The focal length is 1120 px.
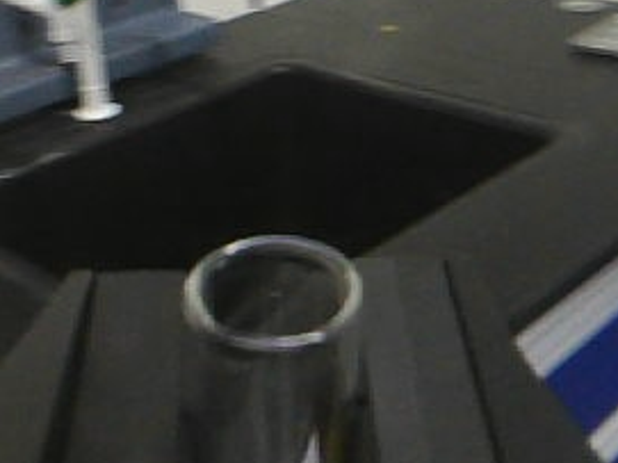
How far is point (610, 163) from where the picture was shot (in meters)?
1.059

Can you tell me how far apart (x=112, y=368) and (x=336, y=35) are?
4.563ft

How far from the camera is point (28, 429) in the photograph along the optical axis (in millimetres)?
91

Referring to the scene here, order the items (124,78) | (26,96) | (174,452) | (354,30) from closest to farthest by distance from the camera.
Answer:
(174,452), (26,96), (124,78), (354,30)

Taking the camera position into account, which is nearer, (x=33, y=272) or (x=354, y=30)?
(x=33, y=272)

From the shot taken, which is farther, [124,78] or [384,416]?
[124,78]

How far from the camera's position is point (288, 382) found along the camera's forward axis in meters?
0.102

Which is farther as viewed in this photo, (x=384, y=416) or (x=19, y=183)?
(x=19, y=183)

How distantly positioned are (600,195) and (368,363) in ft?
3.078

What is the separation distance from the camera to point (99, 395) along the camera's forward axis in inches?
3.91

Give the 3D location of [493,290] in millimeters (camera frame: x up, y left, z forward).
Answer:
(-44, -140, 877)

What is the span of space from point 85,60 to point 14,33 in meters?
0.133

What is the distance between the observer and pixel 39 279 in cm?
93.4

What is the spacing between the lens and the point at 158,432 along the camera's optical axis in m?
0.094

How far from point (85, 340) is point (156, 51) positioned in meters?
1.277

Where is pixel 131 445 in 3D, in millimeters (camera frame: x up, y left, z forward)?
(-17, 14, 93)

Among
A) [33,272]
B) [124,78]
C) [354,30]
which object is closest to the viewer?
[33,272]

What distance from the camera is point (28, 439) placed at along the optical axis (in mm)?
89

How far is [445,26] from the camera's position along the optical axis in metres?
1.462

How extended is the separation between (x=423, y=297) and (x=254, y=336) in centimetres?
1.7

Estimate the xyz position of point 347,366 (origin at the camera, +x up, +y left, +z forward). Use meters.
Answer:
(-0.012, -0.003, 0.101)

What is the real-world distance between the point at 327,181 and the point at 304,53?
0.166m

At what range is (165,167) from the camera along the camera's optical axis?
4.158ft
